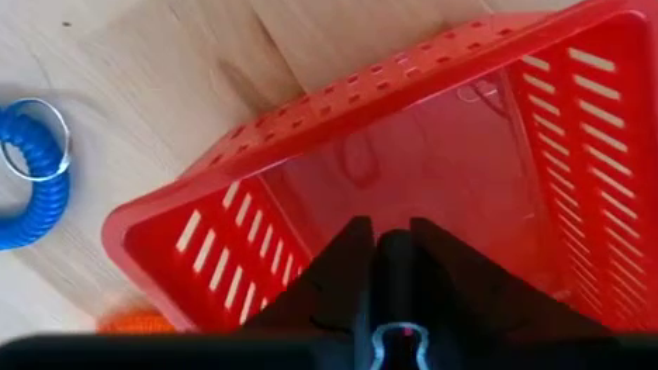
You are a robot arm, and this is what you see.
1. Let me know the depth of the spot at pixel <103, 215>. Reply in plain English.
Around 6.2 in.
2. How far is the spot at pixel <599, 303> away from the spot at pixel <130, 101>? Reply in plain English.
Estimated: 6.8 in.
3. Q: distance between the spot at pixel <513, 142> and the spot at pixel <355, 258>? Reply in plain English.
Roughly 3.6 in in a straight line.
